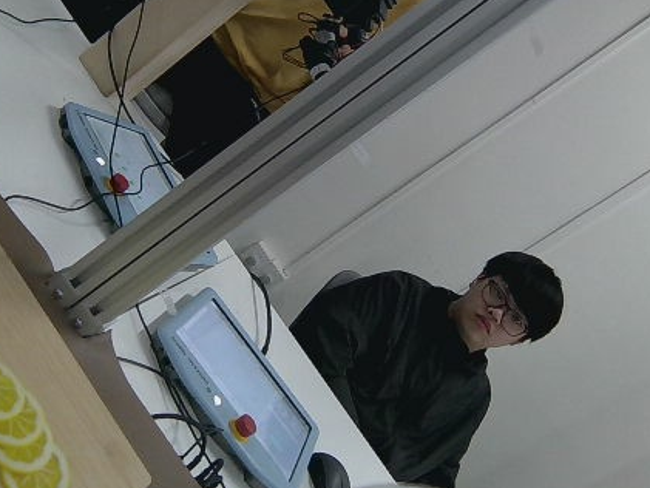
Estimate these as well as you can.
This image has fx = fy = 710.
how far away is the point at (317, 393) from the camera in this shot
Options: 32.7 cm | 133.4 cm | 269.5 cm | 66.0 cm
133.4 cm
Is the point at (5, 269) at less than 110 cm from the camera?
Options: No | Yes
Yes
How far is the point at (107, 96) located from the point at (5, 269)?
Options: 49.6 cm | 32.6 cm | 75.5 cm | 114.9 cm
75.5 cm
